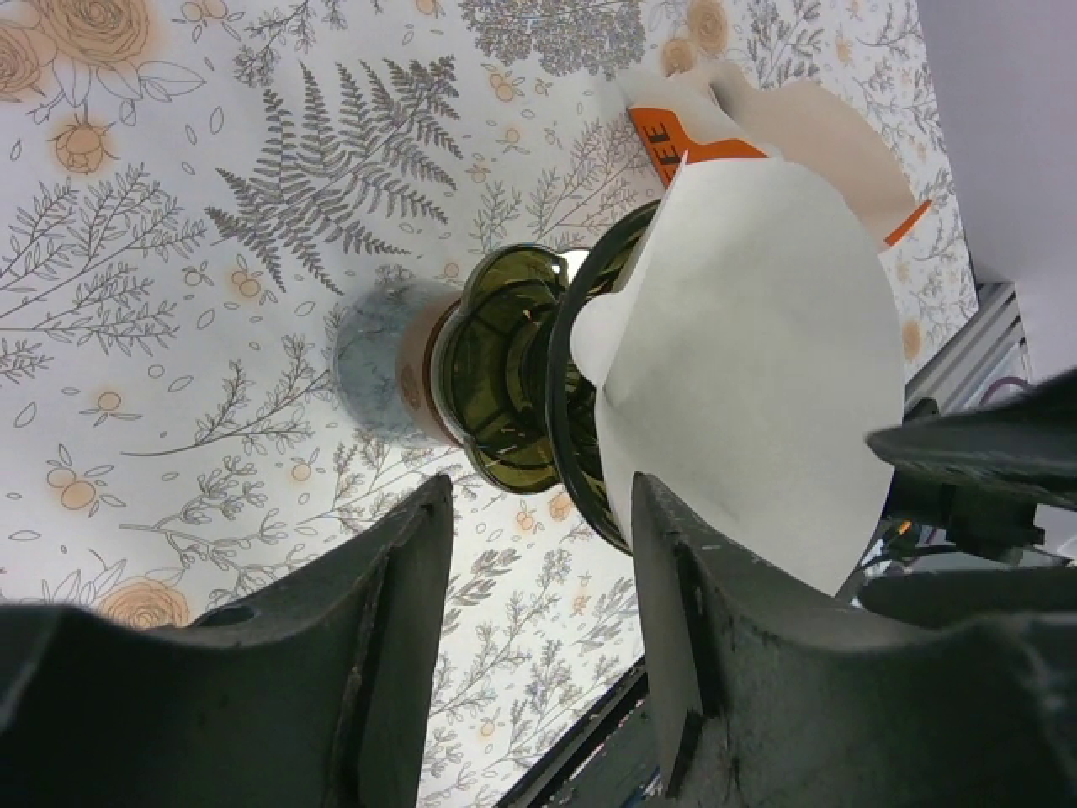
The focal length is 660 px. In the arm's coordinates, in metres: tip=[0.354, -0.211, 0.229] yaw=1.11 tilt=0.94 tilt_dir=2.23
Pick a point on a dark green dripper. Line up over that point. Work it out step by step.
Dark green dripper: at (514, 388)
Where the gripper would land: (320, 424)
Gap right in the image ~ 0.036 m
Gap up in the image ~ 0.021 m
Image right, in the arm's axes = (cos(yaw), sin(yaw)) = (cos(1.11), sin(1.11)) = (0.445, 0.896)
Image up, in the arm's axes = (-sin(yaw), cos(yaw)) = (-0.896, 0.445)
Move = gap right * image right + gap up * image up = 0.036 * (0.445, 0.896) + 0.021 * (-0.896, 0.445) = (-0.003, 0.042) m
Goal = tip + move = (0.354, -0.211) + (-0.003, 0.042) = (0.351, -0.169) m
Length of the move = sqrt((-0.003)**2 + 0.042**2) = 0.042 m
Lined up already (within 0.02 m)? 0.042 >= 0.02, so no
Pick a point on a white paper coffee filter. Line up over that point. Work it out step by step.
White paper coffee filter: at (741, 354)
Where the gripper would land: (320, 424)
Gap right in the image ~ 0.047 m
Gap up in the image ~ 0.031 m
Image right, in the arm's axes = (cos(yaw), sin(yaw)) = (cos(1.11), sin(1.11)) = (0.445, 0.896)
Image up, in the arm's axes = (-sin(yaw), cos(yaw)) = (-0.896, 0.445)
Move = gap right * image right + gap up * image up = 0.047 * (0.445, 0.896) + 0.031 * (-0.896, 0.445) = (-0.007, 0.056) m
Goal = tip + move = (0.354, -0.211) + (-0.007, 0.056) = (0.347, -0.155) m
Length of the move = sqrt((-0.007)**2 + 0.056**2) = 0.056 m
Lined up already (within 0.02 m)? 0.056 >= 0.02, so no
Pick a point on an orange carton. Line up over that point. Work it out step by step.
Orange carton: at (673, 135)
Where the gripper would land: (320, 424)
Gap right in the image ~ 0.201 m
Gap up in the image ~ 0.170 m
Image right, in the arm's axes = (cos(yaw), sin(yaw)) = (cos(1.11), sin(1.11)) = (0.445, 0.896)
Image up, in the arm's axes = (-sin(yaw), cos(yaw)) = (-0.896, 0.445)
Move = gap right * image right + gap up * image up = 0.201 * (0.445, 0.896) + 0.170 * (-0.896, 0.445) = (-0.063, 0.256) m
Goal = tip + move = (0.354, -0.211) + (-0.063, 0.256) = (0.291, 0.045) m
Length of the move = sqrt((-0.063)**2 + 0.256**2) = 0.264 m
Lined up already (within 0.02 m)? 0.264 >= 0.02, so no
